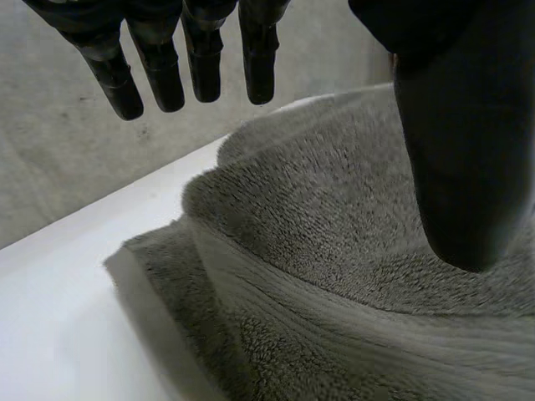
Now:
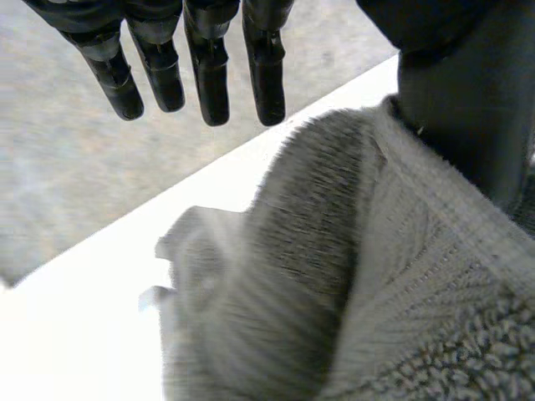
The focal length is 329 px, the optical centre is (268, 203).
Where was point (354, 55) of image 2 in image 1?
[178, 133]
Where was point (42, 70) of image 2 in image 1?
out of view
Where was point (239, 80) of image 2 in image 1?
[13, 158]
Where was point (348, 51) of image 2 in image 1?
[170, 129]
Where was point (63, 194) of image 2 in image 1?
out of view
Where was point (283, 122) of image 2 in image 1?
[82, 210]
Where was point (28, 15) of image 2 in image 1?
out of view
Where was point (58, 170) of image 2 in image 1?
out of view
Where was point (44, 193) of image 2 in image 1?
out of view
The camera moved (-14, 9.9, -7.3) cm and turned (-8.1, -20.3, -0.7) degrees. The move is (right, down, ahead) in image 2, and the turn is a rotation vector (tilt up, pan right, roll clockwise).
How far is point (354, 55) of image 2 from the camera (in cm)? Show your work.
In image 1: (178, 133)
Lens distortion: small
With the camera's turn undone = (178, 133) rotated by (8.1, 20.3, 0.7) degrees = (297, 85)
Disparity in x = 297 − 354 = -57 px
Pixels from centre = 297 − 268 = 29 px
Depth = (focal length × move right − pixels from centre × move ahead) ÷ disparity = (329 × (-14) − 29 × (-7.3)) ÷ (-57) = (-4606 − (-211.7)) ÷ (-57) = -4394.3 ÷ (-57) = 77.1 cm
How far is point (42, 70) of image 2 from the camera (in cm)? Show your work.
In image 1: out of view, so can't triangulate
Depth ≈ 54.3 cm
